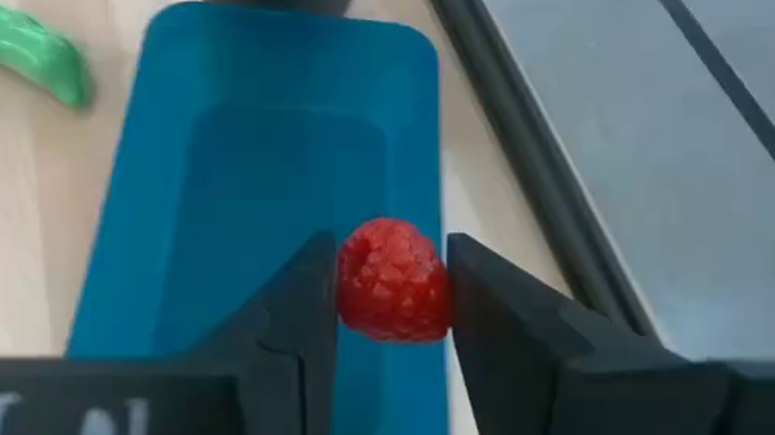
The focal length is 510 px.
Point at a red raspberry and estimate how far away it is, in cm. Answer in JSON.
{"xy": [392, 279], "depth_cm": 9.5}
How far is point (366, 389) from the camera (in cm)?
23.3
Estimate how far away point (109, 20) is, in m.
0.293
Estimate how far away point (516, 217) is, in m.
0.275
